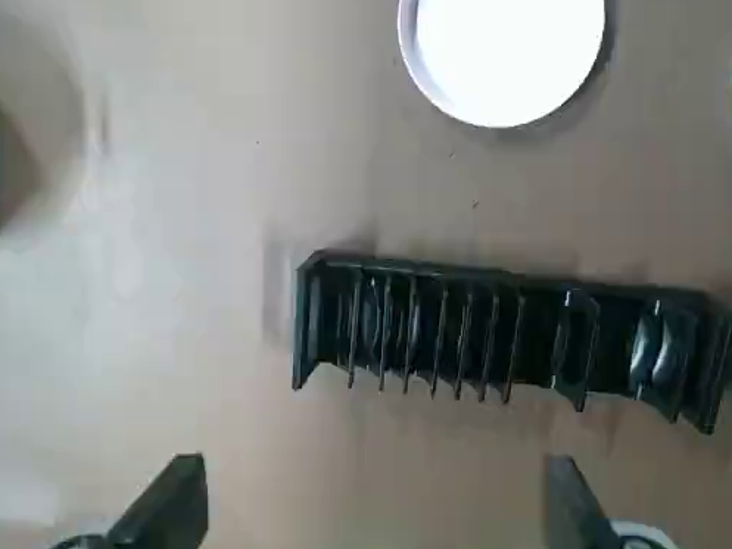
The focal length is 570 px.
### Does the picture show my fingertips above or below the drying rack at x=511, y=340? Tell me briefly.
In the picture, the fingertips are below the drying rack at x=511, y=340.

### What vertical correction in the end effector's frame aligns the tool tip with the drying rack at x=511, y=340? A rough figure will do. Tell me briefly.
It's 0.07 m down.

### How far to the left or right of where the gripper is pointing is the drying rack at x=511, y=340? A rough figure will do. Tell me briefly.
Just about 0.11 m right.

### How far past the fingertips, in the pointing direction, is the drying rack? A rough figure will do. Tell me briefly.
0.40 m along the approach axis.

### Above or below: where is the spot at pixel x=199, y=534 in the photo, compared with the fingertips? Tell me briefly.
In the photo, the spot at pixel x=199, y=534 is below the fingertips.

